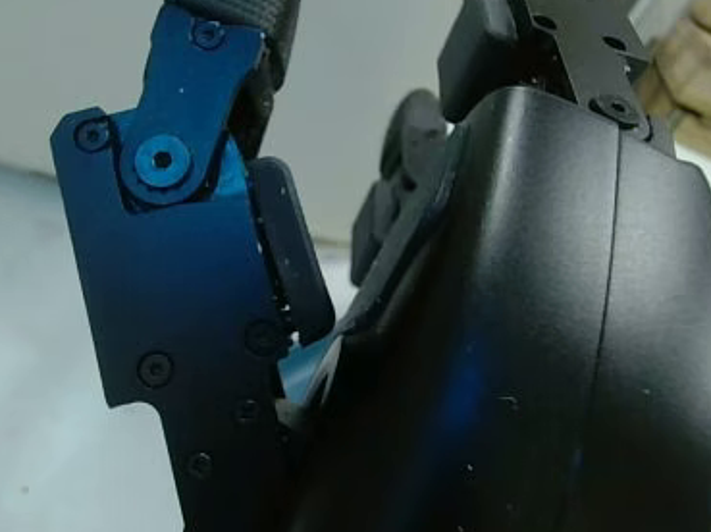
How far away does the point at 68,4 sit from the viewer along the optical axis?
0.576 ft

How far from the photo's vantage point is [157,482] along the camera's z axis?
169 mm

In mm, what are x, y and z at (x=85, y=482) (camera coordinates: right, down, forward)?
(-75, 60, 162)

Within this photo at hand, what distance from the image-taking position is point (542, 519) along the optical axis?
5.4 centimetres

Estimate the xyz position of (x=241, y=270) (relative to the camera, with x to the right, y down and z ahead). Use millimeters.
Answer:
(-14, 1, 70)

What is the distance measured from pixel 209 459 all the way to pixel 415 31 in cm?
17.0

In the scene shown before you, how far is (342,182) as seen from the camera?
0.236 meters

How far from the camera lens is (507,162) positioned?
2.64 inches

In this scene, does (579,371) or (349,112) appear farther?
(349,112)

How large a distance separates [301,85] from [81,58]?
76 millimetres

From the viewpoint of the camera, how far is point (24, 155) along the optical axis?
0.701 ft

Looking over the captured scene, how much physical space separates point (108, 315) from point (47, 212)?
17.9cm

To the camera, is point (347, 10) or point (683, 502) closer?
point (683, 502)

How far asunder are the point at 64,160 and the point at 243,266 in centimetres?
2.6

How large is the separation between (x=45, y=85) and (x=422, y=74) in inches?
5.30

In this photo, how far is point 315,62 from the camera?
200 mm

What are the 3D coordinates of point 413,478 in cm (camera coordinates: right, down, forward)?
(0.5, 2.0, 5.5)

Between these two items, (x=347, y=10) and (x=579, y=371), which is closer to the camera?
(x=579, y=371)

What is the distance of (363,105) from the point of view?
214mm

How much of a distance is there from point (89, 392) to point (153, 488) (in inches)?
1.44

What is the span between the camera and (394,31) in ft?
0.646
